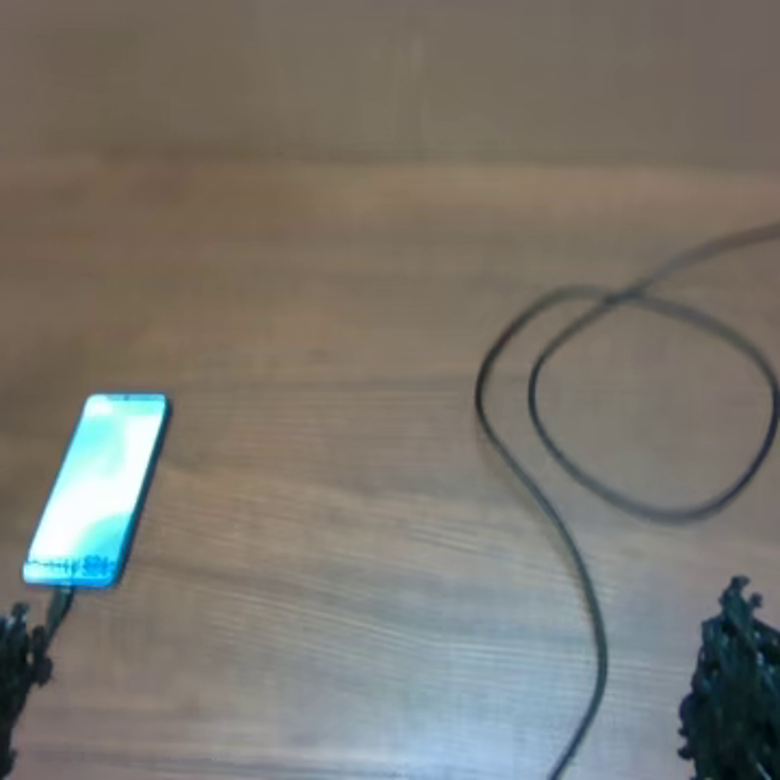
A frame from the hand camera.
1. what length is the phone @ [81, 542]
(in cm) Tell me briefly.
The maximum extent of the phone @ [81, 542] is roughly 15.9 cm.
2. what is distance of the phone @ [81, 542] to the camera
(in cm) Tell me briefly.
The distance between the lens and the phone @ [81, 542] is 50.8 cm.
